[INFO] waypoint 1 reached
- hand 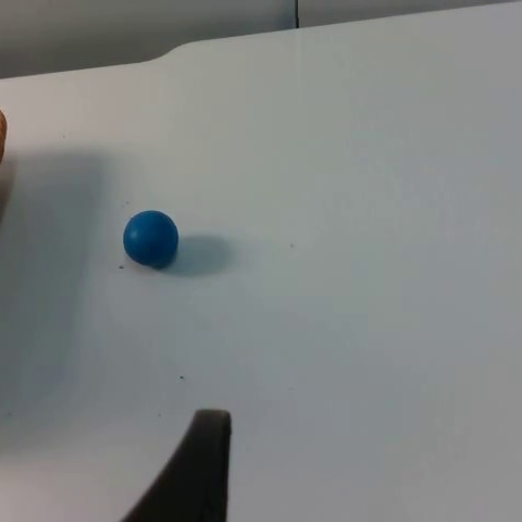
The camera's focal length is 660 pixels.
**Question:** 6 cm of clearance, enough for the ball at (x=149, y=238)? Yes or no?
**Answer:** yes

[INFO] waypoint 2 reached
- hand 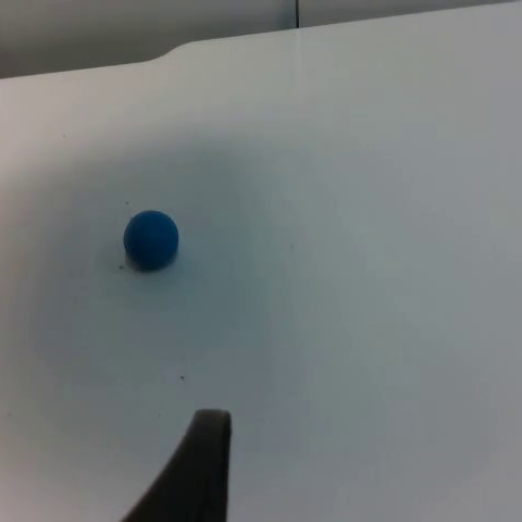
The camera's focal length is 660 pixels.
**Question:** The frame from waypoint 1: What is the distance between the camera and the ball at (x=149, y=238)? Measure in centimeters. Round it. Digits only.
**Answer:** 46

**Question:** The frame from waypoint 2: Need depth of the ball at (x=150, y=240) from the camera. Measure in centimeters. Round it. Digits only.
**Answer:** 47

